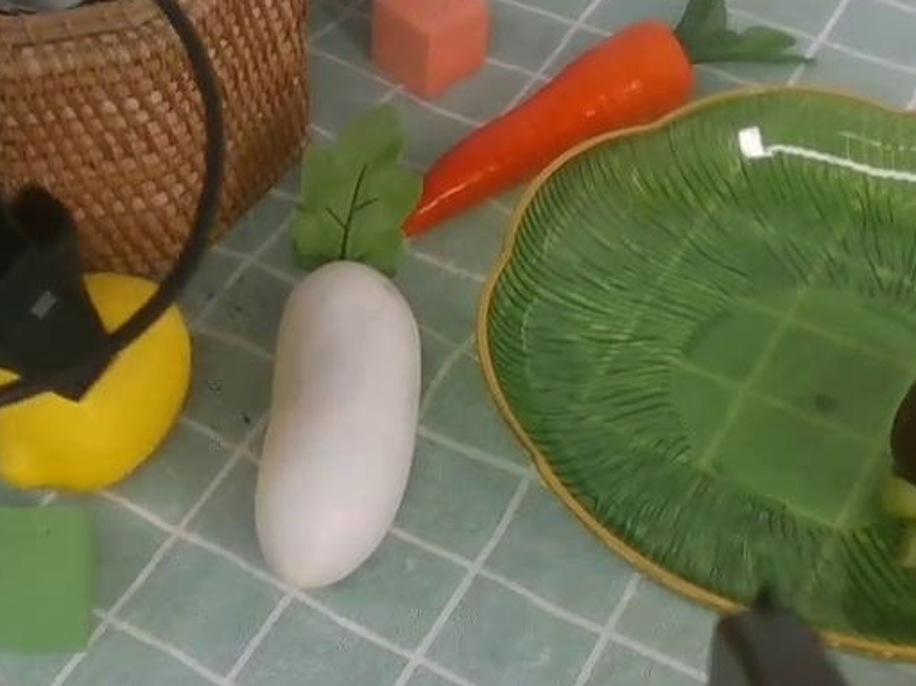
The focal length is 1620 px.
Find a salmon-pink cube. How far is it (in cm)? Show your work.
Location: (425, 9)
Edges: (377, 2), (481, 65)
Size in pixels = sqrt((481 - 377)^2 + (65 - 2)^2) = 122 px
True size: about 5.4 cm
Depth = focal length * true size / size in pixels = 1620 * 5.4 / 122 = 71.7 cm
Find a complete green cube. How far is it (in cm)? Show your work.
Location: (34, 543)
Edges: (31, 507), (31, 652)
Size in pixels = 652 - 507 = 145 px
True size: about 4.7 cm
Depth = focal length * true size / size in pixels = 1620 * 4.7 / 145 = 52.5 cm
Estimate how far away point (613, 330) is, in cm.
61.1
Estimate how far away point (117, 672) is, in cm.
53.2
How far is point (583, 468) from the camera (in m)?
0.56
